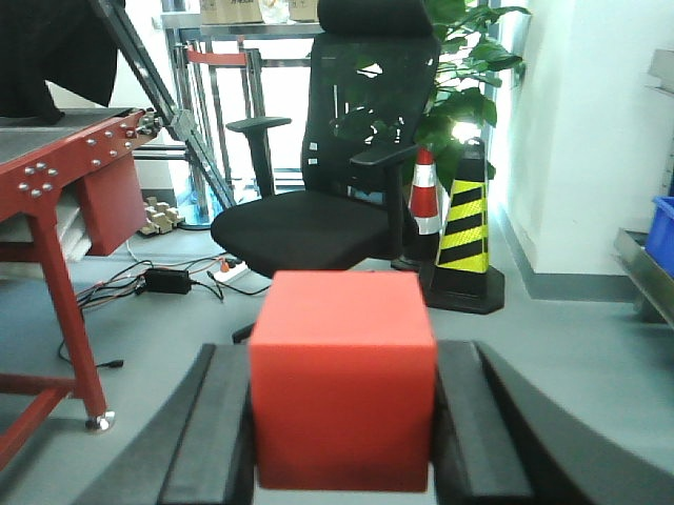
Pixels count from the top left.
the point at (206, 164)-the small bright-red magnetic cube at (343, 384) closer to camera: the small bright-red magnetic cube at (343, 384)
the point at (528, 173)-the point at (494, 388) closer to camera: the point at (494, 388)
the point at (530, 310)-the point at (371, 40) closer to camera: the point at (371, 40)
